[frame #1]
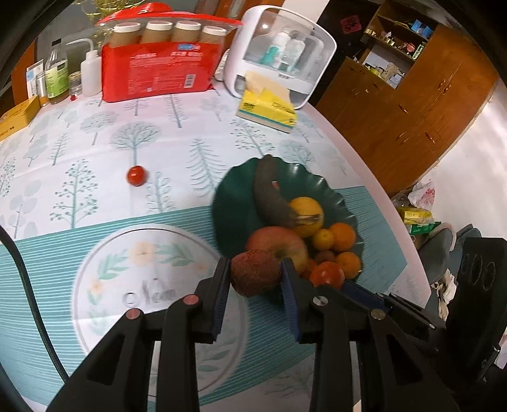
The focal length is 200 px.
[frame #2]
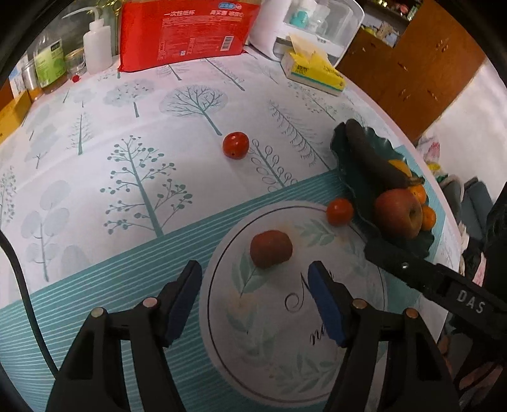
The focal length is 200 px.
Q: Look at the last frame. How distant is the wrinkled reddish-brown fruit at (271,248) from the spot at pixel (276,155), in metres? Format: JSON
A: {"result_m": 0.122}
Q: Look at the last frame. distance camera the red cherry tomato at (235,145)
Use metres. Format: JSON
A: {"result_m": 0.180}
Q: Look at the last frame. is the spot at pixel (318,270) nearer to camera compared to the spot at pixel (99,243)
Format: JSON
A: {"result": true}
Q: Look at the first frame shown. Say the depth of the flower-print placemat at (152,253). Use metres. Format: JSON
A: {"result_m": 0.196}
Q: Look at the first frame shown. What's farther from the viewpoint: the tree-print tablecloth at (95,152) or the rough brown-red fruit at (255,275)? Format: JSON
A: {"result": "tree-print tablecloth"}
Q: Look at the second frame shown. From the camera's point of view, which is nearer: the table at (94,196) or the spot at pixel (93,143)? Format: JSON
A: {"result": "table at (94,196)"}
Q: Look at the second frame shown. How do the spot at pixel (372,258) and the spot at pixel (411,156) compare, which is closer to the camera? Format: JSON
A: {"result": "spot at pixel (372,258)"}
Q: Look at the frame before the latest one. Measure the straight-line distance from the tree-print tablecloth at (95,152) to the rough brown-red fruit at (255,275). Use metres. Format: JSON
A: {"result_m": 0.322}
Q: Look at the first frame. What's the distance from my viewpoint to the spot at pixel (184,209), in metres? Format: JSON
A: {"result_m": 0.241}
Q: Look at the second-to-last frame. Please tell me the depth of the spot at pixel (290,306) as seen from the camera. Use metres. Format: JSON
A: {"result_m": 0.085}
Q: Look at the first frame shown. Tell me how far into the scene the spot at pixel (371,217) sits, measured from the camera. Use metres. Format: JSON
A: {"result_m": 0.379}
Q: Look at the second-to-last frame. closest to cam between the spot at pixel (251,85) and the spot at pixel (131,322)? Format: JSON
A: {"result": "spot at pixel (131,322)"}
